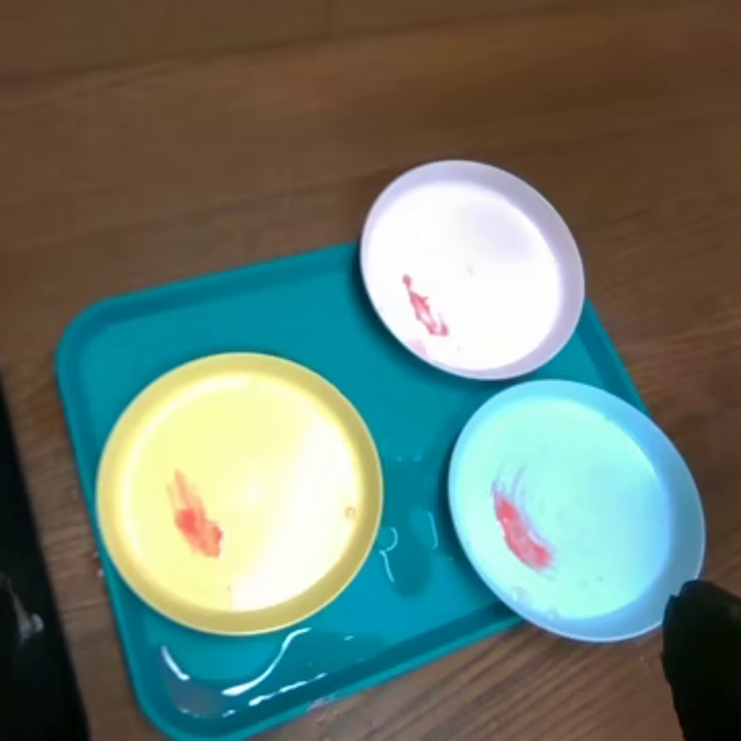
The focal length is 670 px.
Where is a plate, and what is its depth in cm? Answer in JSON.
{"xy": [241, 464], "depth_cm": 46.3}
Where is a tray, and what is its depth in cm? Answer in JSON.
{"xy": [223, 686], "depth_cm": 41.2}
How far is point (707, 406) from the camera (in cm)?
55.5
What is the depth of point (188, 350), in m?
0.489
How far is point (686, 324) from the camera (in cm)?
58.4
